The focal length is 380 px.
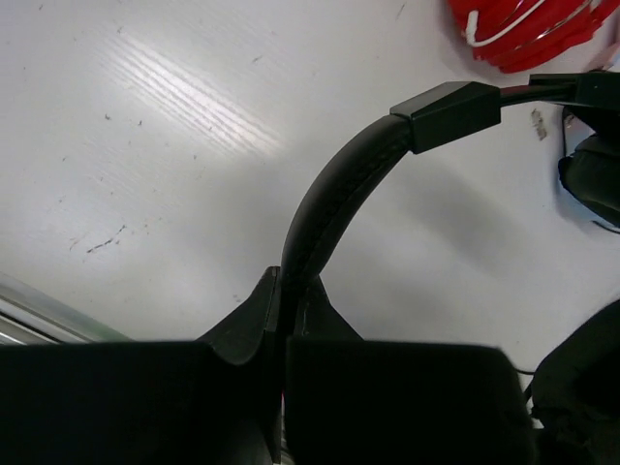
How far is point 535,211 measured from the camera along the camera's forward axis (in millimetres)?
387

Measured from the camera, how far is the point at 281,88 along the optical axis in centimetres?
32.6

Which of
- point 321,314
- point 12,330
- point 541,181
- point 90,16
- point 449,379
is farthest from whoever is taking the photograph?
point 541,181

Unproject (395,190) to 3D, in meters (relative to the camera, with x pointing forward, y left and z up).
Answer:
(0.359, -0.081, 0.043)

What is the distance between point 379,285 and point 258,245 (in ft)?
0.409

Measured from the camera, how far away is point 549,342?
419mm

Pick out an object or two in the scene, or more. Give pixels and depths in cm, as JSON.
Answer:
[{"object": "padded headband", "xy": [334, 194], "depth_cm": 10.6}]

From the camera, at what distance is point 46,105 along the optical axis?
0.987ft

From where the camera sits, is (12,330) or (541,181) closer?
(12,330)

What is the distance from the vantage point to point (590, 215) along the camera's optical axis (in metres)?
0.395

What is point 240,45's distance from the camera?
0.315m

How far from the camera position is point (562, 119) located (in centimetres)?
36.7

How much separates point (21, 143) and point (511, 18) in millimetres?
393

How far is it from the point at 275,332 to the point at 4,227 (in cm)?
33.3

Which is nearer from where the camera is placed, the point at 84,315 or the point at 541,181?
the point at 84,315

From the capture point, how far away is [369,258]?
0.368m

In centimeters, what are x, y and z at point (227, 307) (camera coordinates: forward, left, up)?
(35.5, 7.7, -6.7)

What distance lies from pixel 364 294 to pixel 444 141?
0.280 meters
